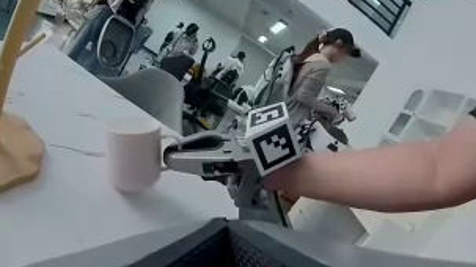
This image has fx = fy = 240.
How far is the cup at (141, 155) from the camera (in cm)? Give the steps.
Actual size: about 7.8 cm
Opposite edges: (107, 155), (161, 155)
Apparent size = 161 - 107 = 54 px
Depth = focal length * actual size / apparent size = 240 * 7.8 / 54 = 34.7 cm
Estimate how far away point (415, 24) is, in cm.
271.5
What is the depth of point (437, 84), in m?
1.942
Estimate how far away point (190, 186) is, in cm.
45.5
